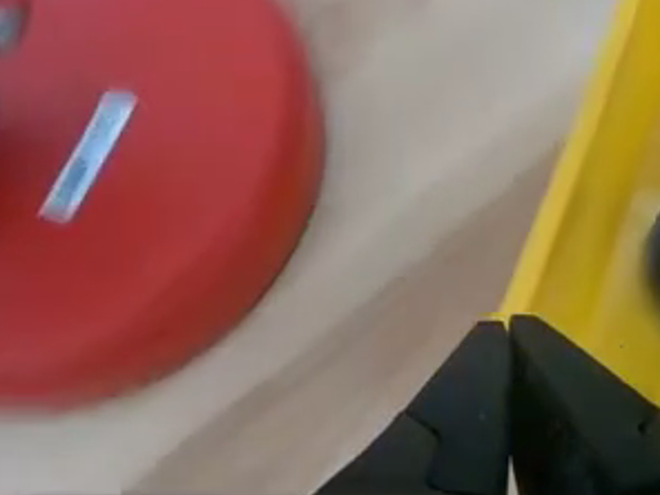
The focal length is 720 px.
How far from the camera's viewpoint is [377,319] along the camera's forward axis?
18.7 centimetres

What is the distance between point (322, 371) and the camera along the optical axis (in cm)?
18.5

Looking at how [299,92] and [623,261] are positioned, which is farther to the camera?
[299,92]

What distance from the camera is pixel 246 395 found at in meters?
0.187

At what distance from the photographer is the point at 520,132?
0.197 meters

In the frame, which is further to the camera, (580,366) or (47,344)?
(47,344)

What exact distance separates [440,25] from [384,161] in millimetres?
49

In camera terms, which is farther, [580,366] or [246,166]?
[246,166]

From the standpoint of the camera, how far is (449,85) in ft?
0.681

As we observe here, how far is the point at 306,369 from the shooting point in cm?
18.6

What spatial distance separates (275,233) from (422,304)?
0.042m

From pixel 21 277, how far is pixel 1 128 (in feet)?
0.136

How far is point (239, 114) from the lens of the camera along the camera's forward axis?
7.40 inches

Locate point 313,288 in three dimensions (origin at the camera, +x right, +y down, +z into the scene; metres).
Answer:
(-0.004, 0.011, 0.194)

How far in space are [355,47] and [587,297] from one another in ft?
0.342

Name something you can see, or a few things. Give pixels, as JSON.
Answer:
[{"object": "yellow basket", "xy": [587, 237]}]

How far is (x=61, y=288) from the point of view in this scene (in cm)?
17.9

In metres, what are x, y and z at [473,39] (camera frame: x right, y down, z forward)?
(0.043, -0.063, 0.212)
